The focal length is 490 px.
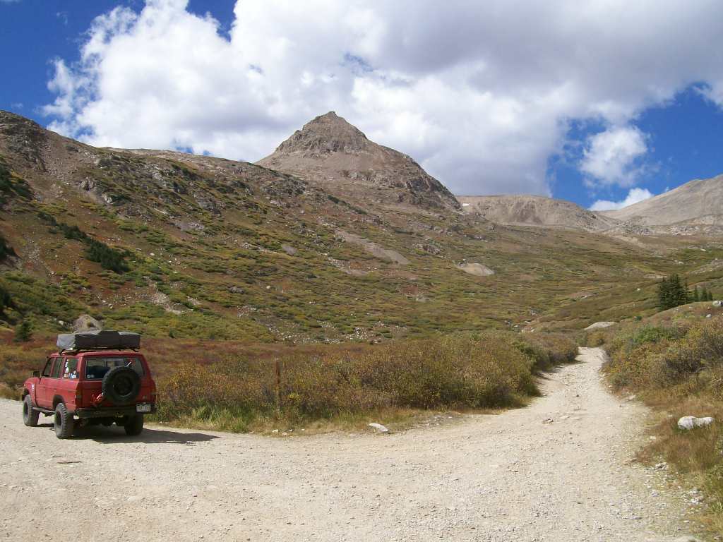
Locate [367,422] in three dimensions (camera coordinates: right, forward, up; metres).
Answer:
(0.15, 12.09, -3.72)

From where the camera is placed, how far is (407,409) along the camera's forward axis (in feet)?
43.1

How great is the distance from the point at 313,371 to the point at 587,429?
7.36m

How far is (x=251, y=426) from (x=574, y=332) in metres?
45.6

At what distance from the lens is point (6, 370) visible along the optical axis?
21688mm

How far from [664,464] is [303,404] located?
8.13 m

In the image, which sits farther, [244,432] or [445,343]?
[445,343]

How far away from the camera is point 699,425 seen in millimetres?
7941

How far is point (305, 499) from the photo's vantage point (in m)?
6.59

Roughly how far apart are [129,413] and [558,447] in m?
8.91

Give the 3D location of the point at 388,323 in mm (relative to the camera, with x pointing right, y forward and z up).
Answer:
(3811, 68938, -7375)

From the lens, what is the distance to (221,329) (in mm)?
51938

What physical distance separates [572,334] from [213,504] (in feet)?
161

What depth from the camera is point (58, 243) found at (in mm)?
60000

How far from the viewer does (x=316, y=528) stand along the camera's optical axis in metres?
5.54

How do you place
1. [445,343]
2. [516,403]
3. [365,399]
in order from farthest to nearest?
[445,343] > [516,403] > [365,399]

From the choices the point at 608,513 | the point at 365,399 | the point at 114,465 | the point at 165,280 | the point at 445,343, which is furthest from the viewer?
the point at 165,280

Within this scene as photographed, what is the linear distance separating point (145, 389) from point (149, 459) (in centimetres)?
258

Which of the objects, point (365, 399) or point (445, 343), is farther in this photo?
point (445, 343)

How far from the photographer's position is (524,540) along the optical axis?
509 centimetres

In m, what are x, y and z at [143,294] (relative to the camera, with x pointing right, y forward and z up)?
(-25.26, 57.03, -2.74)

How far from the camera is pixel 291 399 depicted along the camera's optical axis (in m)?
12.8

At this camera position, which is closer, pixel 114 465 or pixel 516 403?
pixel 114 465
